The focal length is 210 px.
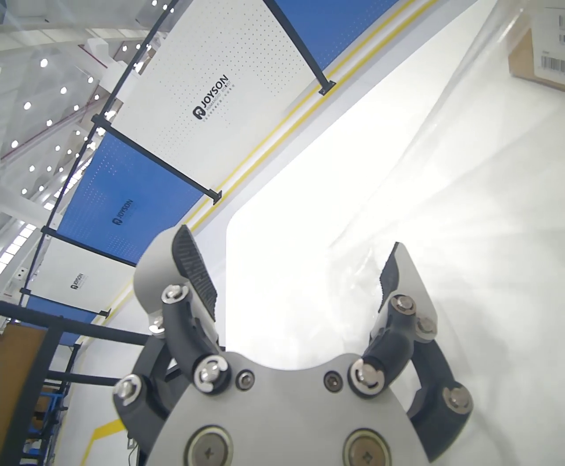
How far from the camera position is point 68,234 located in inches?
80.45

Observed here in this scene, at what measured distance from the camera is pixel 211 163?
2004mm

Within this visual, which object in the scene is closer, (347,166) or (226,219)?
(347,166)

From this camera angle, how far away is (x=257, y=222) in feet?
1.031

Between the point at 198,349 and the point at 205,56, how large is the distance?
78.91 inches

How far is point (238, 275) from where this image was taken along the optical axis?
287 mm

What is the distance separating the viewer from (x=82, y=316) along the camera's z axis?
2.866 metres

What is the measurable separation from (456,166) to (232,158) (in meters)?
2.098

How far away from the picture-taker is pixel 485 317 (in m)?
0.114

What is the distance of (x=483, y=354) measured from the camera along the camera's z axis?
0.107 meters

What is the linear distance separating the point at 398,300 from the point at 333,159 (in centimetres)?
21.8

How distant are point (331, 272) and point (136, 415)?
0.532 feet

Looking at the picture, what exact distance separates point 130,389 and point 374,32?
239.2 centimetres

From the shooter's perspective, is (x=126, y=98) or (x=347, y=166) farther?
(x=126, y=98)

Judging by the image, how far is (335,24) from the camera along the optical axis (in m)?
1.478

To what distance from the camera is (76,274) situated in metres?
2.377

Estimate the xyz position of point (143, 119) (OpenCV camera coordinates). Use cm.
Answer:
(-115.9, -90.7, 161.4)

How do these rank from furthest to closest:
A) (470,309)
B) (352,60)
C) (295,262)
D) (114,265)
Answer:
1. (114,265)
2. (352,60)
3. (295,262)
4. (470,309)

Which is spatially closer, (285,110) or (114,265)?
(285,110)

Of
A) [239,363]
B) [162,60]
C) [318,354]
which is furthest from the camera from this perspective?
[162,60]

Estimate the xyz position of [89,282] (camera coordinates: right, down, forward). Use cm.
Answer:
(-248.1, 62.1, 249.7)

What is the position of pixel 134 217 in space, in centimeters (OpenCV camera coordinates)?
(-158.2, -16.1, 210.6)

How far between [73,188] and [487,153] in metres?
2.851
